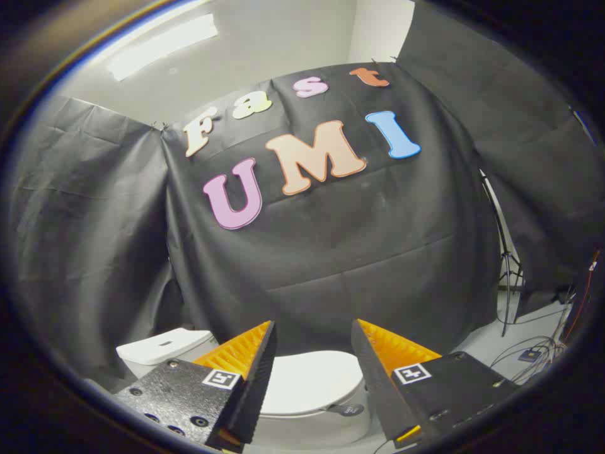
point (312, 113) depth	84.1cm
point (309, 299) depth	69.8cm
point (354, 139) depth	78.6cm
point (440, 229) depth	65.5cm
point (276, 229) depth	78.1cm
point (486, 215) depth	64.2cm
